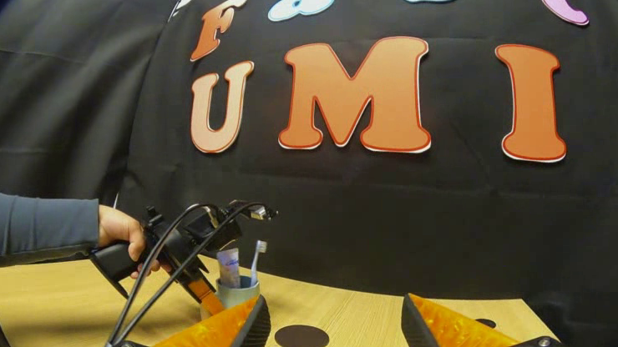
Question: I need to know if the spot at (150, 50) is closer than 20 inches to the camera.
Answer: No

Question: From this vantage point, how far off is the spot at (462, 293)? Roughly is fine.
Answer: 18 inches

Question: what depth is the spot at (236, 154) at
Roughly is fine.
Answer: 28 inches

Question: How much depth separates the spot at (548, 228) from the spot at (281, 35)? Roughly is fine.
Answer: 11 inches

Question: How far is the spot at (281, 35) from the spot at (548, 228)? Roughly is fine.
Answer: 33 inches

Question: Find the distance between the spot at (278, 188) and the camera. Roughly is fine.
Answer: 25 inches

